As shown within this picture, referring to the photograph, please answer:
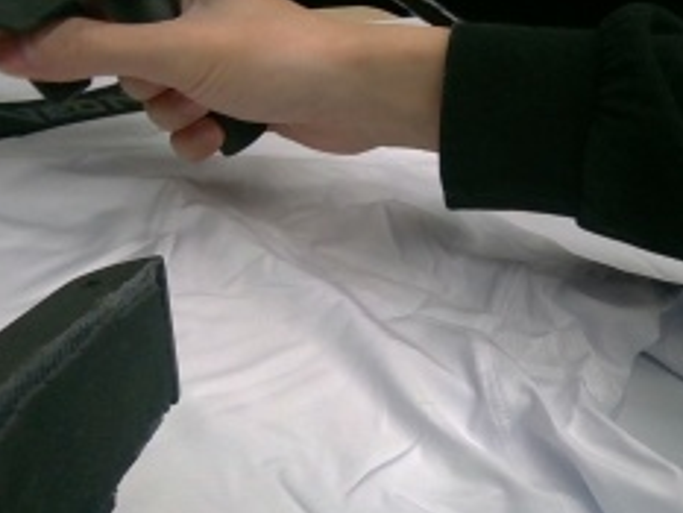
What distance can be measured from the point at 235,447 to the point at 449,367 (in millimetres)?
79

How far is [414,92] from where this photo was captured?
0.795 ft

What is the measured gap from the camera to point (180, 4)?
257 mm

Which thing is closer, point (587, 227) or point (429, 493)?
point (429, 493)

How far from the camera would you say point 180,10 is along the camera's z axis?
0.257m

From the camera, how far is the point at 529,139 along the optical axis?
0.233m

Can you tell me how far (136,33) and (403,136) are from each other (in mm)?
103

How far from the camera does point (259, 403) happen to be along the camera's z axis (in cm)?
21.4

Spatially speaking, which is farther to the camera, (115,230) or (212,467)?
(115,230)

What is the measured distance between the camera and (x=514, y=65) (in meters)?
0.230

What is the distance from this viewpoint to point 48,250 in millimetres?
260

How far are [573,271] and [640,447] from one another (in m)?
0.107

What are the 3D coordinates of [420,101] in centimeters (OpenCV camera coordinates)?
(3.1, -6.0, 24.4)

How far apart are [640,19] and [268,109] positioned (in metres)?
0.143

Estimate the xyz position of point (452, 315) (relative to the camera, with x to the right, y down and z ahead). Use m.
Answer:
(0.047, 0.024, 0.262)

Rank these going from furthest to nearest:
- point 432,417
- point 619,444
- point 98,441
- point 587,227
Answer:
1. point 587,227
2. point 432,417
3. point 619,444
4. point 98,441

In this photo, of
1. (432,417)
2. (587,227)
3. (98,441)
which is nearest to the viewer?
(98,441)

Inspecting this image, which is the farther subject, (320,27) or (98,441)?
(320,27)

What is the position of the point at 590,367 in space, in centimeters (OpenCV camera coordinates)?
(9.5, 4.2, 23.2)

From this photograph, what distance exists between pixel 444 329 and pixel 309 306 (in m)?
0.054

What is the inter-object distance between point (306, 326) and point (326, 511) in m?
0.077

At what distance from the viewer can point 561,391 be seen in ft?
0.692

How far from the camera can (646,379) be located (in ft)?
0.833
